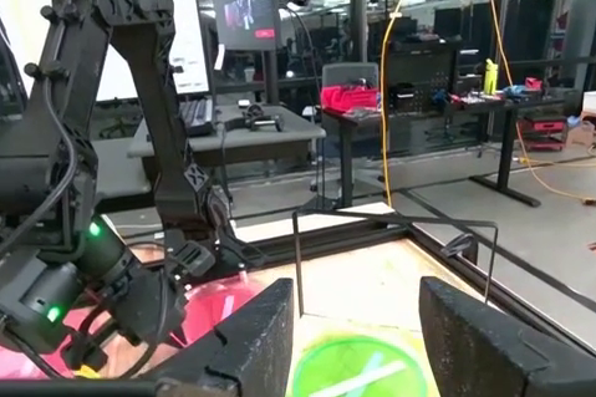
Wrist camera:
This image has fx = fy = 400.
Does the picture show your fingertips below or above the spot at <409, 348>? Above.
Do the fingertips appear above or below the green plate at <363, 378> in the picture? Above.
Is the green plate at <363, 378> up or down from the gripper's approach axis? Down.
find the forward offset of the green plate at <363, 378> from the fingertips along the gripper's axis 0.206 m.
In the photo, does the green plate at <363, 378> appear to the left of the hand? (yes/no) No.
